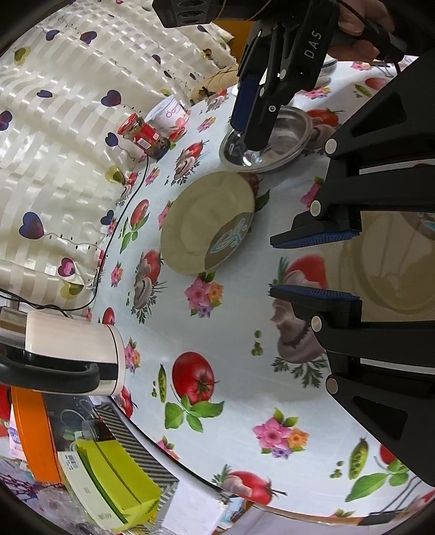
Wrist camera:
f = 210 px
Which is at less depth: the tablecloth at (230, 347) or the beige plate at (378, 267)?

That would be the beige plate.

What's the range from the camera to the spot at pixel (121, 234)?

Looks like 43.6 centimeters.

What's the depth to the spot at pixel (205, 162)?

Around 32.5 centimeters.

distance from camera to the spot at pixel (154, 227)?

The spot at pixel (154, 227) sits about 34.9 centimeters away.

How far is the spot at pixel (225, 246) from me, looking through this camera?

The camera is 22.4 centimeters from the spot at pixel (225, 246).

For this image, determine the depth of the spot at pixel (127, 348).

The depth is 30.1 centimeters.

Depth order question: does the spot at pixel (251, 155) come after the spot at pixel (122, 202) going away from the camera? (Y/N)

N.

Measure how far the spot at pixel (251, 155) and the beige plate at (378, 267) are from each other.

It's about 20.5 centimeters.

